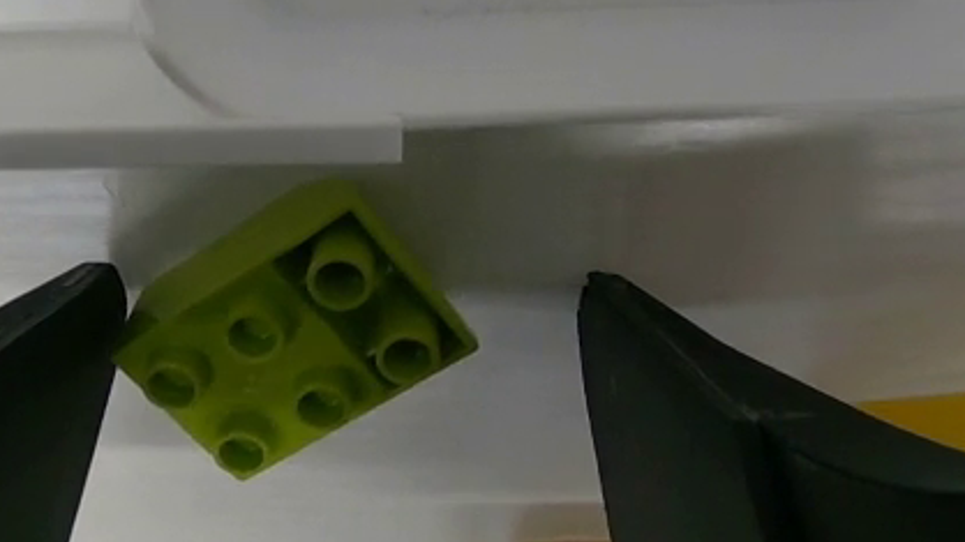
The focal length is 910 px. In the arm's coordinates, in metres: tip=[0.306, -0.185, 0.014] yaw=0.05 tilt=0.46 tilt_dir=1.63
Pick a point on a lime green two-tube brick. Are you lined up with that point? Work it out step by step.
Lime green two-tube brick: at (308, 317)
Going straight down, the gripper lands at: (339, 289)
Error right in the picture ~ -0.004 m
Error up in the picture ~ 0.004 m
Picture right, in the arm's axes = (cos(yaw), sin(yaw)) = (cos(0.05), sin(0.05)) = (0.999, 0.050)
Picture up, in the arm's axes = (-sin(yaw), cos(yaw)) = (-0.050, 0.999)
Move = error right * picture right + error up * picture up = -0.004 * (0.999, 0.050) + 0.004 * (-0.050, 0.999) = (-0.004, 0.004) m
New position = tip + move = (0.306, -0.185) + (-0.004, 0.004) = (0.302, -0.181) m
Distance to move = sqrt((-0.004)**2 + 0.004**2) = 0.006 m
Lined up (within 0.02 m)? 0.006 < 0.02, so yes
